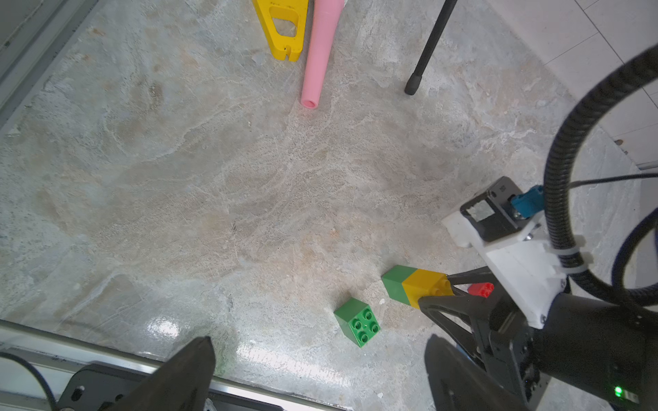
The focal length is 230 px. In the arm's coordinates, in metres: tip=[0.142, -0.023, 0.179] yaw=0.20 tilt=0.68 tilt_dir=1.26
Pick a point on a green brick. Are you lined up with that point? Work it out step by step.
Green brick: pixel (360, 326)
Spot straight below the gripper: (262, 282)
Offset right in the picture ≈ 0.098 m
Offset up in the picture ≈ -0.043 m
Picture right, in the arm's axes = (cos(yaw), sin(yaw)) = (cos(0.20), sin(0.20)) = (0.980, 0.199)
Picture up, in the arm's axes = (-sin(yaw), cos(yaw)) = (-0.199, 0.980)
Move = offset right × picture right + offset up × picture up = 0.098 × (0.980, 0.199) + (-0.043) × (-0.199, 0.980) = (0.105, -0.023) m
Goal = tip + move = (0.142, -0.023) + (0.105, -0.023) = (0.247, -0.046) m
Distance to move = √(0.105² + (-0.023)²) = 0.107 m
Lined up (within 0.02 m)? 0.107 ≥ 0.02, so no
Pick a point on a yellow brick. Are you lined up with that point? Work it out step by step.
Yellow brick: pixel (426, 283)
Spot straight below the gripper: (262, 282)
Offset right in the picture ≈ 0.168 m
Offset up in the picture ≈ -0.002 m
Picture right, in the arm's axes = (cos(yaw), sin(yaw)) = (cos(0.20), sin(0.20)) = (0.980, 0.199)
Picture up, in the arm's axes = (-sin(yaw), cos(yaw)) = (-0.199, 0.980)
Move = offset right × picture right + offset up × picture up = 0.168 × (0.980, 0.199) + (-0.002) × (-0.199, 0.980) = (0.165, 0.031) m
Goal = tip + move = (0.142, -0.023) + (0.165, 0.031) = (0.307, 0.008) m
Distance to move = √(0.165² + 0.031²) = 0.168 m
Lined up (within 0.02 m)? 0.168 ≥ 0.02, so no
